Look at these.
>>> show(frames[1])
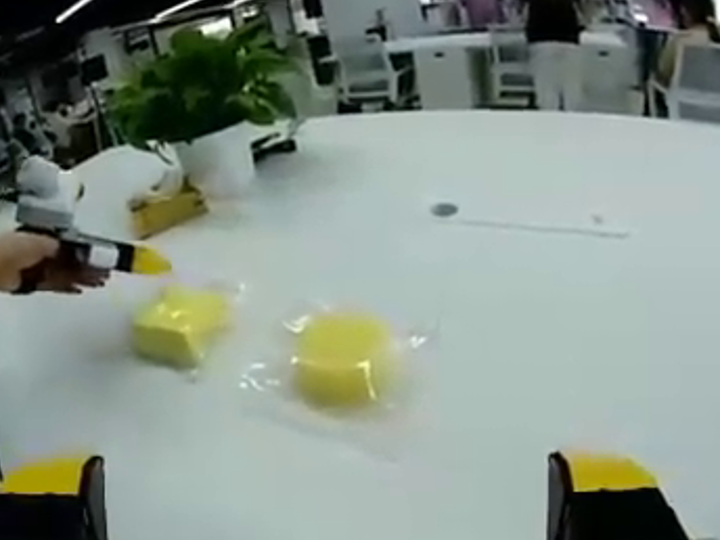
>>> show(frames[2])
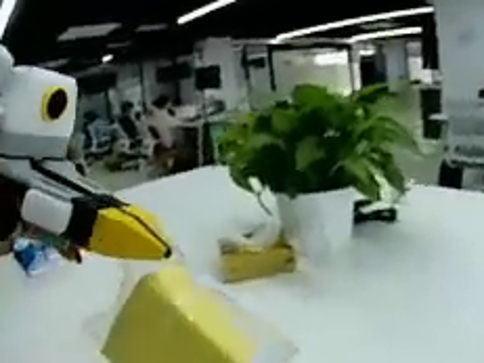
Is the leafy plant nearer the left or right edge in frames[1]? left
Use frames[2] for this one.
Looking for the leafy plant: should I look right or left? right
